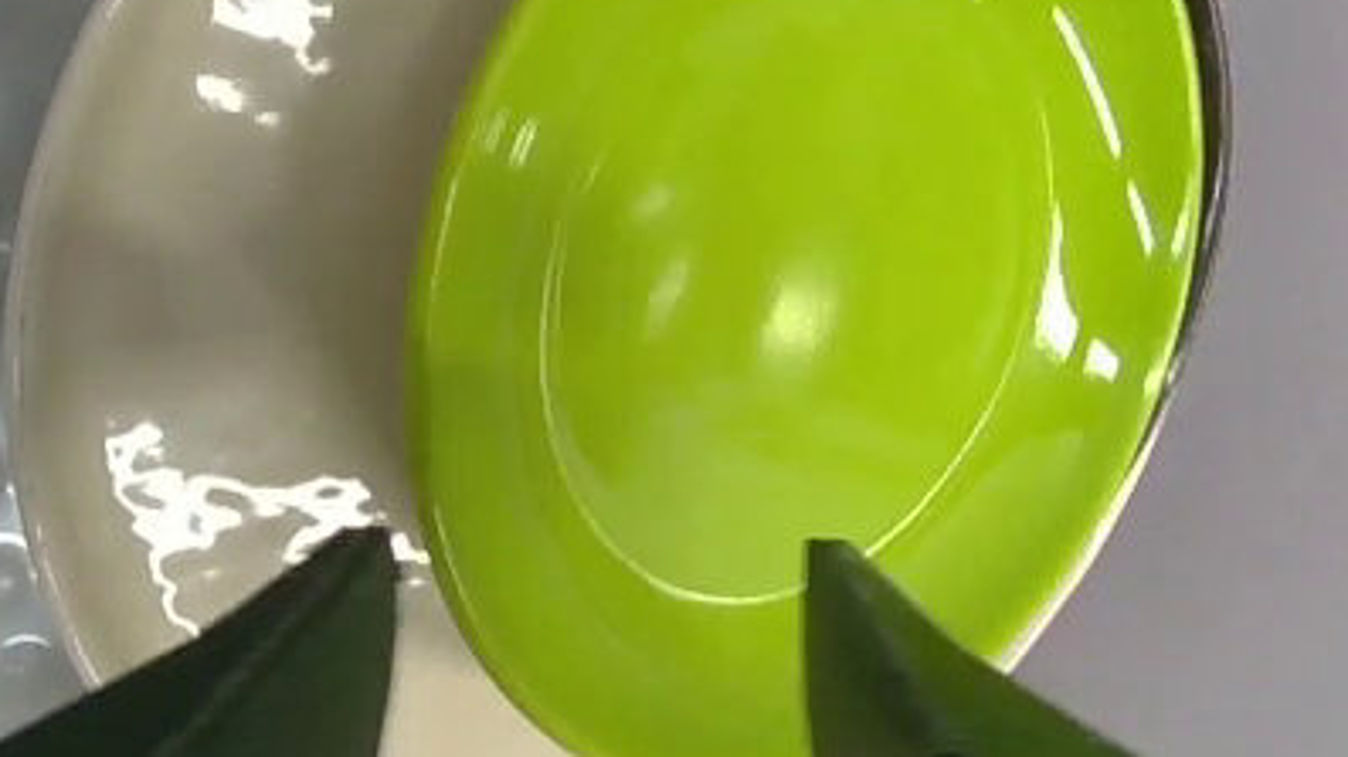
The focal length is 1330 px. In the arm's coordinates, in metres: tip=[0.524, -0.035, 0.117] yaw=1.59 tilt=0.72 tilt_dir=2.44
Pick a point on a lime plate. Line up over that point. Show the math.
Lime plate: pixel (803, 242)
Where the gripper would land: (505, 477)
Error right in the picture ≈ 0.048 m
Error up in the picture ≈ 0.023 m
Picture right, in the arm's axes = (cos(yaw), sin(yaw)) = (cos(1.59), sin(1.59)) = (-0.019, 1.000)
Picture up, in the arm's axes = (-sin(yaw), cos(yaw)) = (-1.000, -0.019)
Move = error right × picture right + error up × picture up = 0.048 × (-0.019, 1.000) + 0.023 × (-1.000, -0.019) = (-0.024, 0.048) m
Goal = tip + move = (0.524, -0.035) + (-0.024, 0.048) = (0.500, 0.013) m
Length of the move = √((-0.024)² + 0.048²) = 0.054 m
Lined up to begin with (within 0.02 m)? 0.054 ≥ 0.02, so no
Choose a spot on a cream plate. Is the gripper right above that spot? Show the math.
Cream plate: pixel (212, 195)
Where the gripper would land: (505, 477)
Error right in the picture ≈ -0.028 m
Error up in the picture ≈ 0.036 m
Picture right, in the arm's axes = (cos(yaw), sin(yaw)) = (cos(1.59), sin(1.59)) = (-0.019, 1.000)
Picture up, in the arm's axes = (-sin(yaw), cos(yaw)) = (-1.000, -0.019)
Move = error right × picture right + error up × picture up = -0.028 × (-0.019, 1.000) + 0.036 × (-1.000, -0.019) = (-0.035, -0.029) m
Goal = tip + move = (0.524, -0.035) + (-0.035, -0.029) = (0.489, -0.064) m
Length of the move = √((-0.035)² + (-0.029)²) = 0.045 m
Lined up (within 0.02 m)? 0.045 ≥ 0.02, so no
